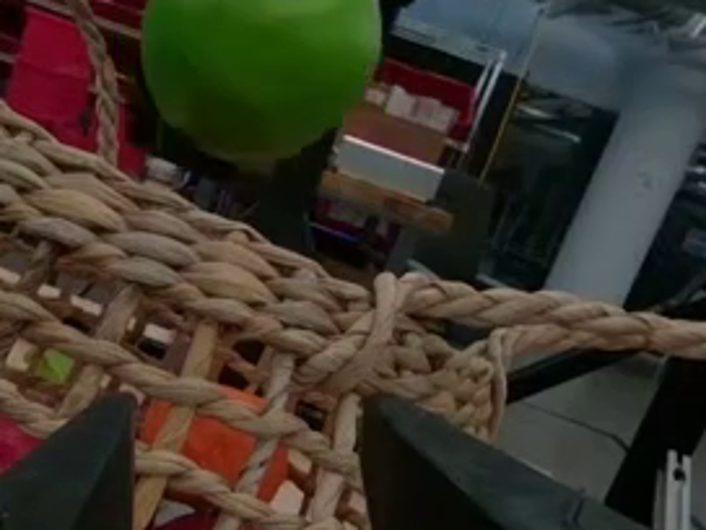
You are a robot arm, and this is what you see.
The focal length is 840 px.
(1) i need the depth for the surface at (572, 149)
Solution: Roughly 501.0 centimeters
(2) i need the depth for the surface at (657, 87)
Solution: Roughly 500.0 centimeters
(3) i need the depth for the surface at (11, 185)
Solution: Roughly 19.4 centimeters
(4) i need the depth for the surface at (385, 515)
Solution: Roughly 9.8 centimeters
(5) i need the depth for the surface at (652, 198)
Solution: Roughly 499.1 centimeters
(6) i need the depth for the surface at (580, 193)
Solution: Roughly 503.3 centimeters
